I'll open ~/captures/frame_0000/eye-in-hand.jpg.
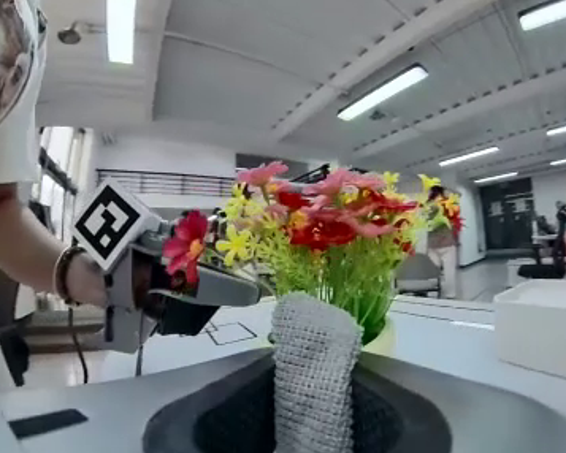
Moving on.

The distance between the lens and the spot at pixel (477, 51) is 1.85 m.
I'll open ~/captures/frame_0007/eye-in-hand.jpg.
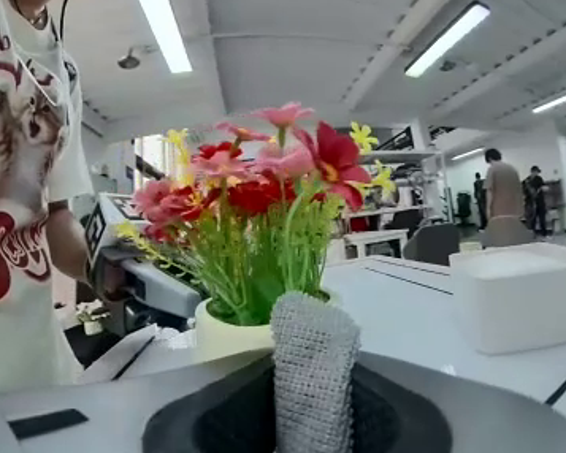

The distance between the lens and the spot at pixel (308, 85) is 3.19 m.
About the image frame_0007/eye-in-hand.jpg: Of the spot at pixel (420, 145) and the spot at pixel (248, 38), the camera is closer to the spot at pixel (248, 38).
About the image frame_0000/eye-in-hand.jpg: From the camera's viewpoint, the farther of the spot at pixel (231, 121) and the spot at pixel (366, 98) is the spot at pixel (231, 121).
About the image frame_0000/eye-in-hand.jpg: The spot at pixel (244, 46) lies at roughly 2.14 m from the camera.
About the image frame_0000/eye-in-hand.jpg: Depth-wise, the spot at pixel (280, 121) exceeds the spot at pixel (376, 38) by 1.76 m.
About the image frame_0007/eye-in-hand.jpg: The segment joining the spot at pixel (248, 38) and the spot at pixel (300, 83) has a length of 1.14 m.
